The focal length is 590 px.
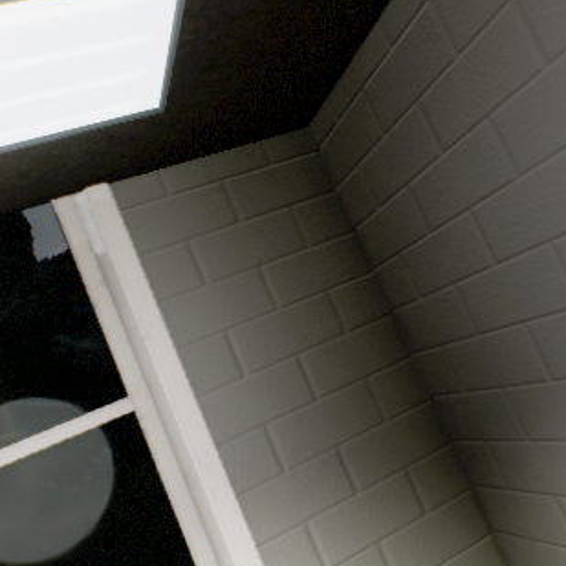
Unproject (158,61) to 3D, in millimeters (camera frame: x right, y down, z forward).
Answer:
(-282, -495, 1322)

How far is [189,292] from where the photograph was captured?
1.94m

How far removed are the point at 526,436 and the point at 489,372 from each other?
206 mm

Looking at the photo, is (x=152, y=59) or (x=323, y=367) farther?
(x=323, y=367)

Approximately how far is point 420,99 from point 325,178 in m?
0.62

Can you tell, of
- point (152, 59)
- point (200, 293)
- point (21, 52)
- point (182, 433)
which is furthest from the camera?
point (200, 293)

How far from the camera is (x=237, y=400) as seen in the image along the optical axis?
6.23ft

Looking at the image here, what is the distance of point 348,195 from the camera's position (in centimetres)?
214

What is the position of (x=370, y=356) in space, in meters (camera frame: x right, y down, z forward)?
(0.31, 0.26, 2.07)

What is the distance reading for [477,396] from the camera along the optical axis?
1858 mm

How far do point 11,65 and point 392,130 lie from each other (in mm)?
1082

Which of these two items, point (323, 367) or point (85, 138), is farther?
point (323, 367)

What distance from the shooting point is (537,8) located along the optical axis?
123 centimetres

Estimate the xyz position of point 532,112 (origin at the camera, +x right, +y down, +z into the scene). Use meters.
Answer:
(0.55, -0.37, 1.33)

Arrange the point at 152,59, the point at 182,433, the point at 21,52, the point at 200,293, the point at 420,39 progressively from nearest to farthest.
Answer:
the point at 21,52
the point at 152,59
the point at 420,39
the point at 182,433
the point at 200,293

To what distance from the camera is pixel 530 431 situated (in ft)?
5.54

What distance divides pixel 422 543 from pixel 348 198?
1215mm

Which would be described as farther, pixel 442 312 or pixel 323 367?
pixel 323 367

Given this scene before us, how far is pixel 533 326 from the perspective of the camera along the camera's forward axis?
1.54 metres

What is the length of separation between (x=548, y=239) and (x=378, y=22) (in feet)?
2.55

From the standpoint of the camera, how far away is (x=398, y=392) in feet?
6.79

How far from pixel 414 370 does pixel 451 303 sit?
0.39 metres

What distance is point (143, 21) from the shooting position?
3.84 feet
